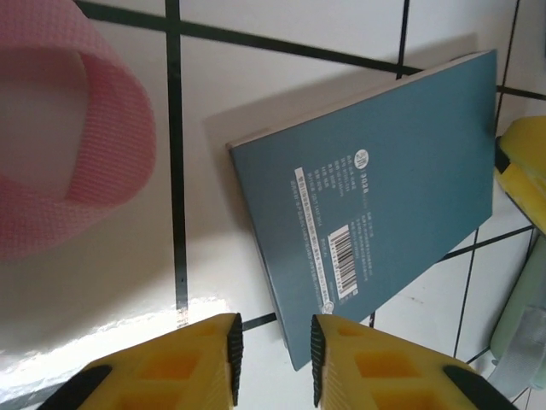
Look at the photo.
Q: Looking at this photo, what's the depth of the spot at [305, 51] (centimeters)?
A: It's roughly 11.7 centimeters from the lens.
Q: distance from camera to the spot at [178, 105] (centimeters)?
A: Close to 9.7 centimeters.
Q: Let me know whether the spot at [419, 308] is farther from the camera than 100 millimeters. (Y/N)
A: Y
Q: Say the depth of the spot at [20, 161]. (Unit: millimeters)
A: Maybe 78 millimeters.
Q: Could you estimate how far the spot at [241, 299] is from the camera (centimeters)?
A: The camera is 12.4 centimeters from the spot at [241, 299].
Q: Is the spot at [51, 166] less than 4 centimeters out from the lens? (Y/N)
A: N
